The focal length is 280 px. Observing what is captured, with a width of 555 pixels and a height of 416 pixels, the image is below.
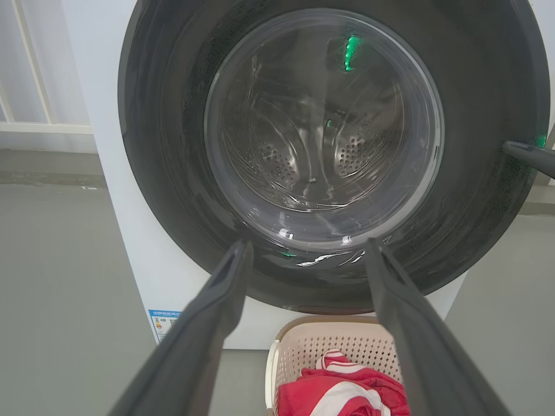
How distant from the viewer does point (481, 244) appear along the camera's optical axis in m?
0.356

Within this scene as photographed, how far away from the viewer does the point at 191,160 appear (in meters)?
0.406

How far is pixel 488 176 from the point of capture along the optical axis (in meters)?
0.332

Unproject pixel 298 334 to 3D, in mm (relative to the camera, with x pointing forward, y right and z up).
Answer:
(535, 42, -250)

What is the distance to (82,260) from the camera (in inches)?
36.33

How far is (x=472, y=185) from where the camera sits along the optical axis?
348 millimetres

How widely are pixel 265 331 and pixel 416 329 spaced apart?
0.567 metres

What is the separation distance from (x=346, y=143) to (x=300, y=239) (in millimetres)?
170

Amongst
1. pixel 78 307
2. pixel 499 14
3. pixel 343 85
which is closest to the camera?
pixel 499 14

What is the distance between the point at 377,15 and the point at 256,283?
1.317ft

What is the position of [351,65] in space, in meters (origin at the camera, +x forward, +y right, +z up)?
(0.349, 0.093, 0.178)

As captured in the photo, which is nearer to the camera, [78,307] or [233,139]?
[233,139]

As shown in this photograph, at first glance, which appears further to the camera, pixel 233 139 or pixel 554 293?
pixel 554 293

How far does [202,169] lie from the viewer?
416 mm

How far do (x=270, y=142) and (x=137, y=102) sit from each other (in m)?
0.175

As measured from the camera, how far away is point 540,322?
675 millimetres

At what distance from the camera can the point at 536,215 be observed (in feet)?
4.033
